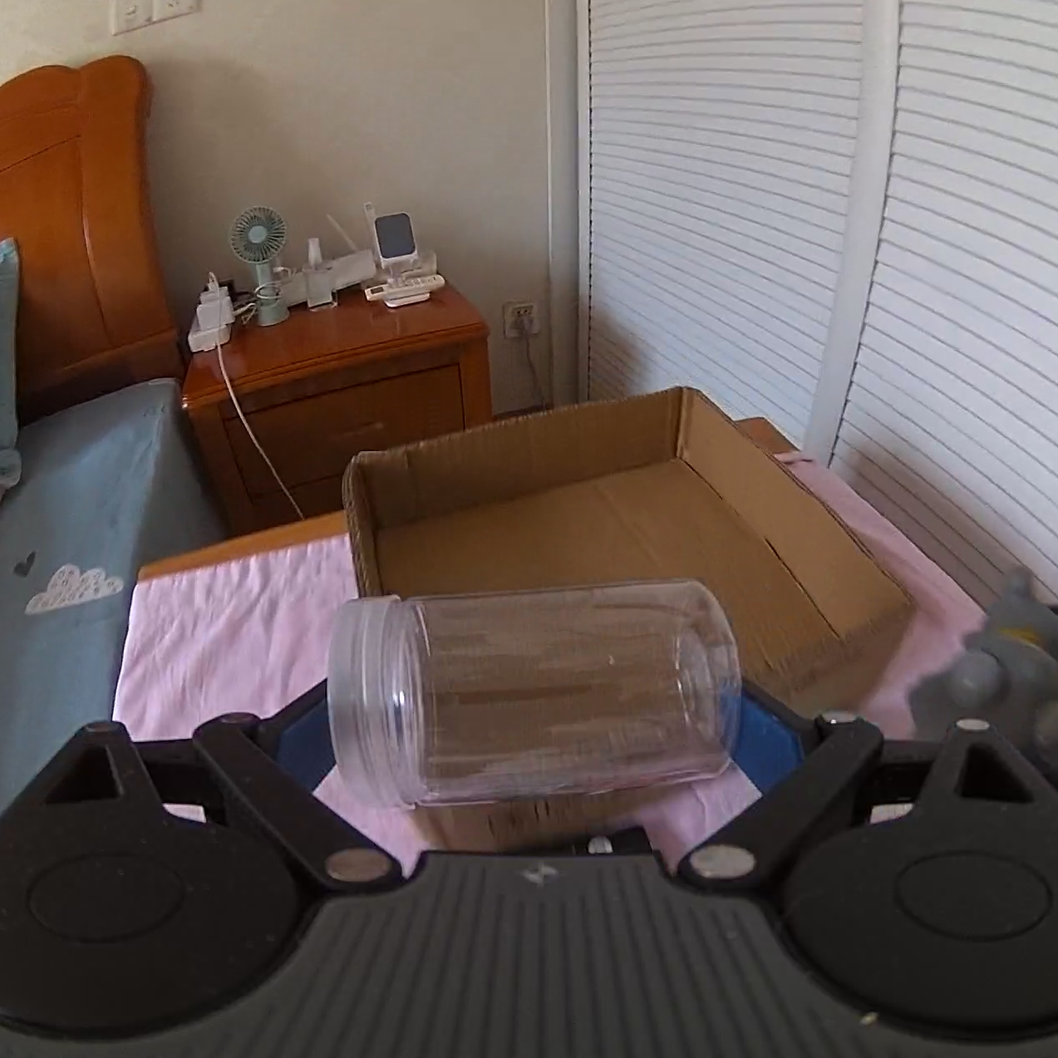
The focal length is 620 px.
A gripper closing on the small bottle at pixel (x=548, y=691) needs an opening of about 0.04 m.
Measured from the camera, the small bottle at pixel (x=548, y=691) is 0.12 m away.
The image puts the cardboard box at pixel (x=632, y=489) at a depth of 0.45 m.
